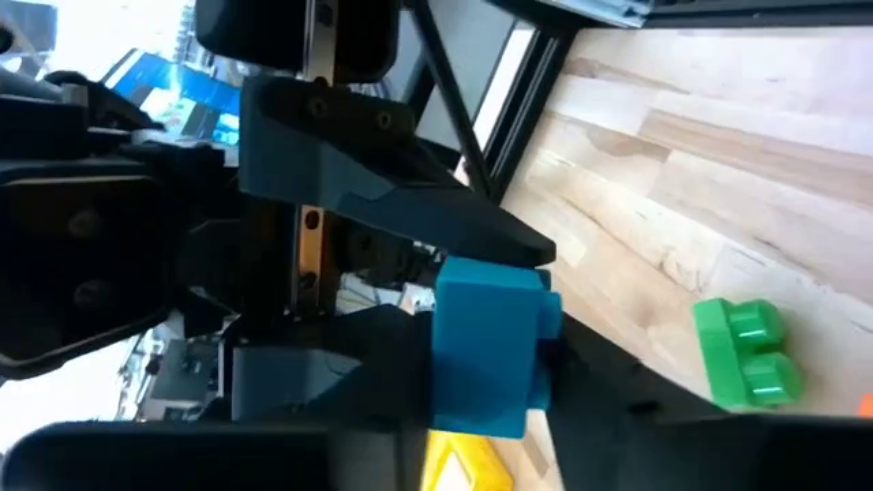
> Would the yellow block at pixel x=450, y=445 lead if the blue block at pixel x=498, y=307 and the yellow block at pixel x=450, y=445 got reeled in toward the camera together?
no
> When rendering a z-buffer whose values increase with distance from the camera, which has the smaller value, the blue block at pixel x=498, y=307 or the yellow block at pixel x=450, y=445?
the blue block
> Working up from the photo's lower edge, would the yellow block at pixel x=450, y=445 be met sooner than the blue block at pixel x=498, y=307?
yes
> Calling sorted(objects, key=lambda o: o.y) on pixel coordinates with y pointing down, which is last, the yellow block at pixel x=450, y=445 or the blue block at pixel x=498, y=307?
the yellow block
